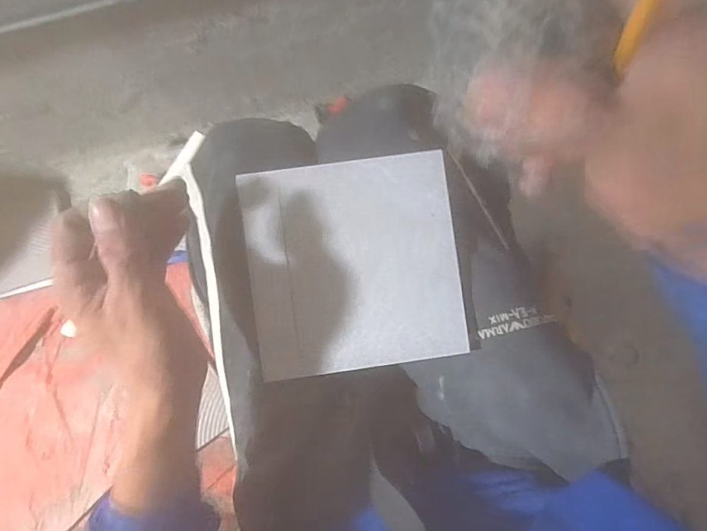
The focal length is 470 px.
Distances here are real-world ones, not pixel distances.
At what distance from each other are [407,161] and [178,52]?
0.41 meters

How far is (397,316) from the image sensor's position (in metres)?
0.34

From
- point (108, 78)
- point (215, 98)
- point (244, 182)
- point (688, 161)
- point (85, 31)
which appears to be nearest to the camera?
point (688, 161)

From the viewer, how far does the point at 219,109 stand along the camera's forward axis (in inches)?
29.25

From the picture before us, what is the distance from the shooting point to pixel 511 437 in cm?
35.9

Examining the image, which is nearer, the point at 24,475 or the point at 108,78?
the point at 108,78

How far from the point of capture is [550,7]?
14.2 centimetres

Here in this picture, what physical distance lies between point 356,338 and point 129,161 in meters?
0.60

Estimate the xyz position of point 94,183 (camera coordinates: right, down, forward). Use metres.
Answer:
(-0.445, -0.142, 0.811)

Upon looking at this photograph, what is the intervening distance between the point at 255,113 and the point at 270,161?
46.5 centimetres

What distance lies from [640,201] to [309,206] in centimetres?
21.5

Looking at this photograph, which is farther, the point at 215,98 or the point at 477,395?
the point at 215,98

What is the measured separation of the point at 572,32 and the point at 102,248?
0.784 ft

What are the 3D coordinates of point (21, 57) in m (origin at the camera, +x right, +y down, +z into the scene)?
(-0.375, -0.235, 0.533)

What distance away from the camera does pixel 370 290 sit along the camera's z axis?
0.34m

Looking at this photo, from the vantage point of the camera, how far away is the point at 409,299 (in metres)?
0.34

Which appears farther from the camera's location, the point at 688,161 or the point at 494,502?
the point at 494,502

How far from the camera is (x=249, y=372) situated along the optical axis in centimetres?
35.8

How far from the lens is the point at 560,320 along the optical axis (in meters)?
0.37

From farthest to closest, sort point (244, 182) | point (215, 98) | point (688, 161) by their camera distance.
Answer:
point (215, 98) → point (244, 182) → point (688, 161)

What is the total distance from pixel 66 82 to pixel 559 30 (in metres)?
0.65

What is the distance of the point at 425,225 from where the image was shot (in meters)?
0.34

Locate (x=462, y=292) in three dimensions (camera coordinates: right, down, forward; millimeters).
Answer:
(78, 19, 340)
